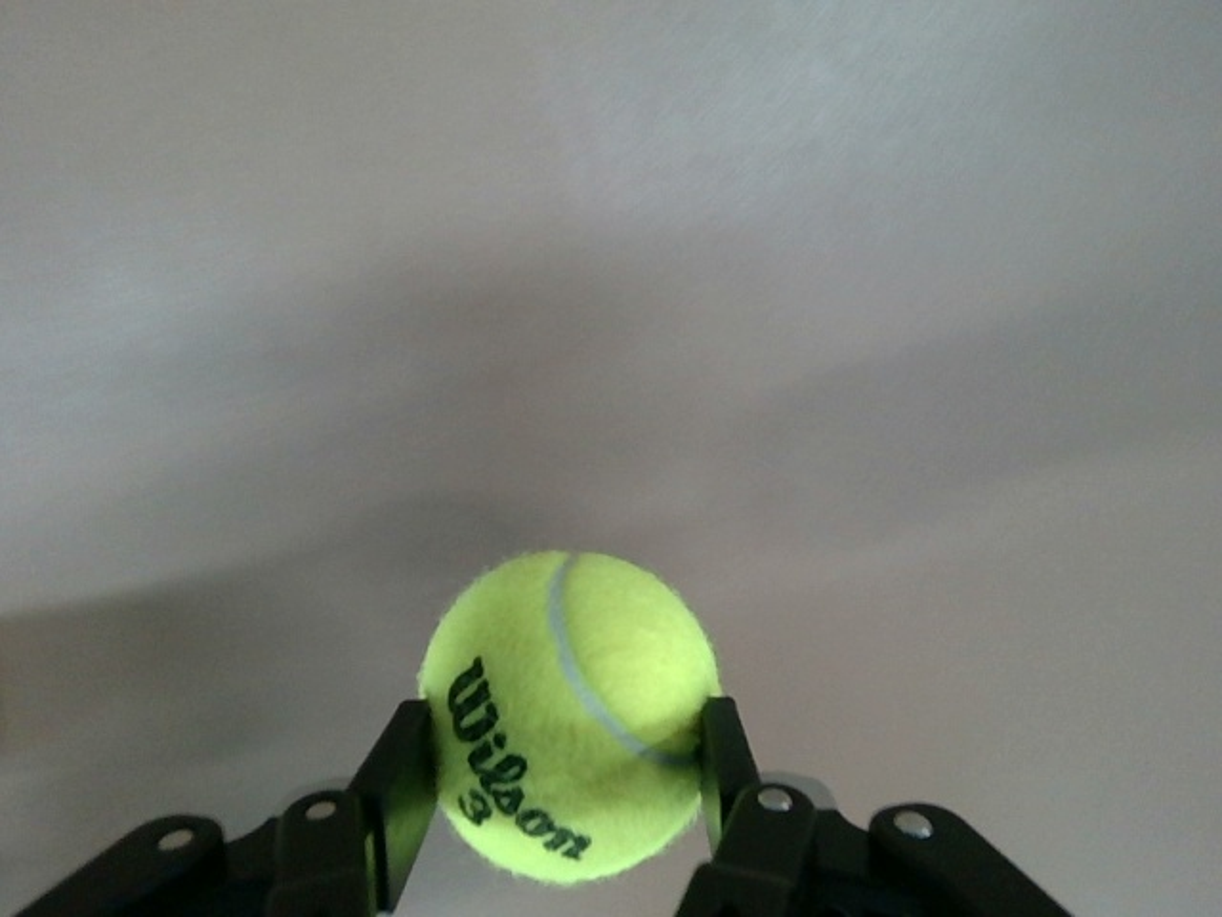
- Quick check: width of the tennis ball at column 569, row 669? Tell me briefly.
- Roughly 56 mm.
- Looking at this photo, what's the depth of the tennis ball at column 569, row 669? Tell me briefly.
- 130 mm.
